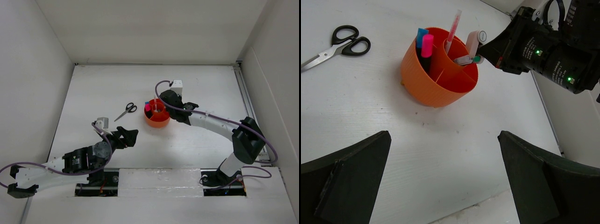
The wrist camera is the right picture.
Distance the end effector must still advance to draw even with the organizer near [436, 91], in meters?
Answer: Around 0.158 meters to go.
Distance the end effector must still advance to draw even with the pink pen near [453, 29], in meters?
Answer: Around 0.238 meters to go.
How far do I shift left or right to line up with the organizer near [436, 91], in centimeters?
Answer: Roughly 2.1 centimeters to the left.
